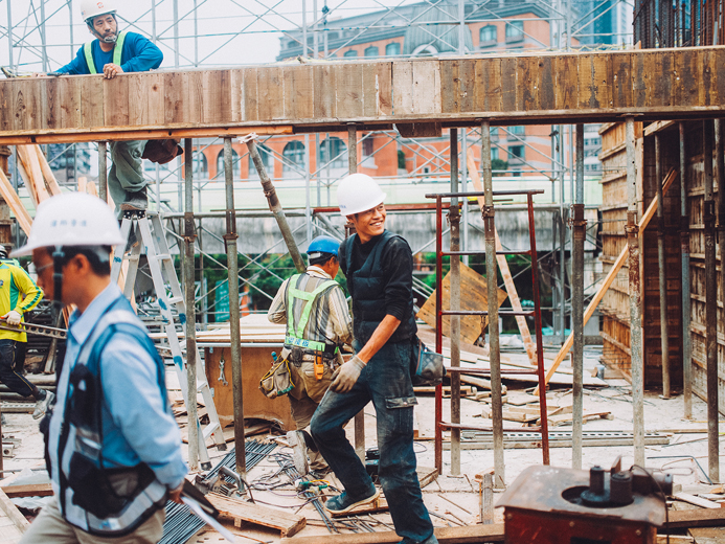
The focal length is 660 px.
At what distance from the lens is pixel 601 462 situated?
5907mm

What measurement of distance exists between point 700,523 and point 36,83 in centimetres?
566

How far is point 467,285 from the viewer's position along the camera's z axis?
10.1 metres

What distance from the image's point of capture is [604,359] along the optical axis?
36.6 feet

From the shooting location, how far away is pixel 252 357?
22.3 ft

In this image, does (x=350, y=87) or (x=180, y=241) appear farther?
(x=180, y=241)

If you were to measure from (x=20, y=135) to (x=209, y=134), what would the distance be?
1.46 m

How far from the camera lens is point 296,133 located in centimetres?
524

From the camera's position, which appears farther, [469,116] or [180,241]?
[180,241]

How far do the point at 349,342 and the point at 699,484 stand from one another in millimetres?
2981

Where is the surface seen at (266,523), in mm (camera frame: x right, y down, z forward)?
(-641, 1677, 4416)

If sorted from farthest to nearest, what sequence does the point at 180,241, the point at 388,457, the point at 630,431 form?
the point at 180,241
the point at 630,431
the point at 388,457

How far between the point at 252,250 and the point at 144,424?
12956mm

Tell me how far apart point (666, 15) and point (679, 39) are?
575 millimetres

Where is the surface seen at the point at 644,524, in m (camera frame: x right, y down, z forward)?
(1.15, 1.03, 2.69)

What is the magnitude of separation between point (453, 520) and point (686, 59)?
3.66m

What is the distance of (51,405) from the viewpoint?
8.53ft

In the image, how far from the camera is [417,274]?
93.7 feet

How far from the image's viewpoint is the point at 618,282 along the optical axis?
10.5m

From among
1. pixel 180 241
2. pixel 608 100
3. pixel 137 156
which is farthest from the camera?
pixel 180 241

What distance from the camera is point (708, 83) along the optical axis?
4721mm

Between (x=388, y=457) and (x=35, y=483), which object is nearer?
(x=388, y=457)

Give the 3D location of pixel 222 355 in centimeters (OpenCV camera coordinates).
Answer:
(-146, 86, 689)
